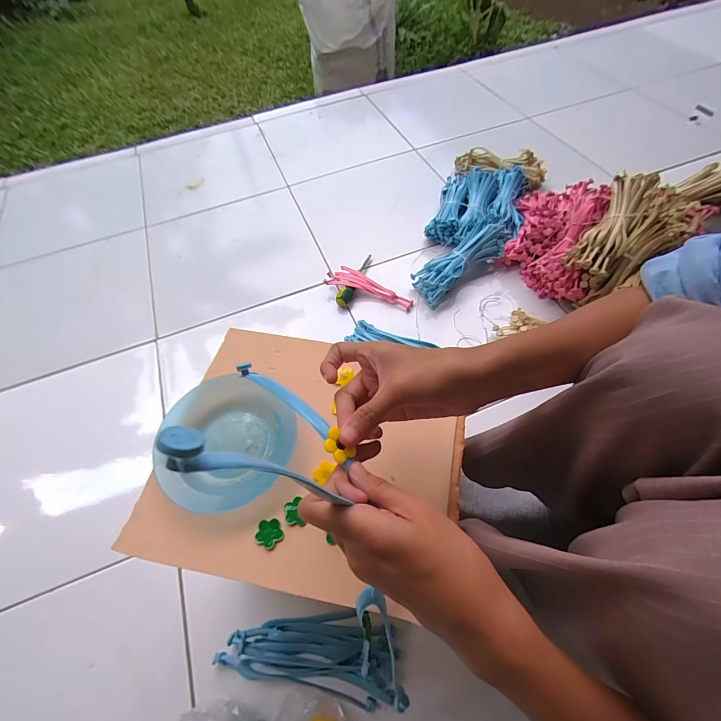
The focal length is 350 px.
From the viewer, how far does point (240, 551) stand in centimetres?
29.4

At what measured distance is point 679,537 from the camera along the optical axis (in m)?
0.153

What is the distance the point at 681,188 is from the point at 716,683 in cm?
92.8

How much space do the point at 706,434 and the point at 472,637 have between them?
0.165 metres

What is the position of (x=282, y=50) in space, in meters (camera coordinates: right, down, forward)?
(-0.455, -1.811, 2.017)

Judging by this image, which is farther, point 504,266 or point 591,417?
point 504,266

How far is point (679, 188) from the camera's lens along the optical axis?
720 millimetres

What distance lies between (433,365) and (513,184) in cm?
75.8

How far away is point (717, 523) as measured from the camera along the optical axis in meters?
0.147

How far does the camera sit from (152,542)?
0.296m

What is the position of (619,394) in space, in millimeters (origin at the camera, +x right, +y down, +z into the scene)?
(163, 21, 218)

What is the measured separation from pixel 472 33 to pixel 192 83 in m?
1.408

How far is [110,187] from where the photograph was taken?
102.3 centimetres

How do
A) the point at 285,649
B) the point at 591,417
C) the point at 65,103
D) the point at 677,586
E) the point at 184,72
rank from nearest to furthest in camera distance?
the point at 677,586
the point at 591,417
the point at 285,649
the point at 65,103
the point at 184,72

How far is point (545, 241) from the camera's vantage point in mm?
679

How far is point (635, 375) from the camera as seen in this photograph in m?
0.210

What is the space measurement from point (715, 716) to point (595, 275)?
0.595 m

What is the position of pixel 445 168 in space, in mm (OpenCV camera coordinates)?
(243, -550, 990)

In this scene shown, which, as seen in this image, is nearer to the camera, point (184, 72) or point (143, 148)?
point (143, 148)

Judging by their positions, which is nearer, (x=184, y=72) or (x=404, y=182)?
(x=404, y=182)

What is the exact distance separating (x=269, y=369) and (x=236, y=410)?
0.193ft

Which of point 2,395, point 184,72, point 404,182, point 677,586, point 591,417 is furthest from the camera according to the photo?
point 184,72

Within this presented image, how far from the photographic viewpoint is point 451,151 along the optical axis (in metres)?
0.985
